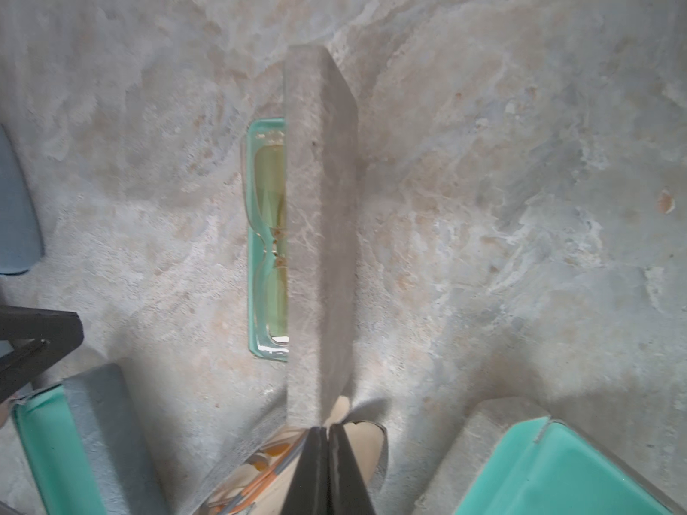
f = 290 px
Measure how much further back the spot at (166, 65) is relative to the lid at (320, 223).
11.8 centimetres.

If I'm looking through this camera, how far away is the spot at (223, 486)?
19.3 centimetres.

What's the camera's distance to the spot at (420, 37)?
19.3 centimetres.

the camera and the spot at (654, 203) more than 39 centimetres apart? (Y/N)
N.

Depth estimate for the spot at (238, 399), please.
24.7 centimetres.

Give me the range from the camera to the spot at (638, 434).
18.0 centimetres.

does the spot at (384, 74) sit further than 9.4 centimetres away from the lens
(Y/N)
Y.

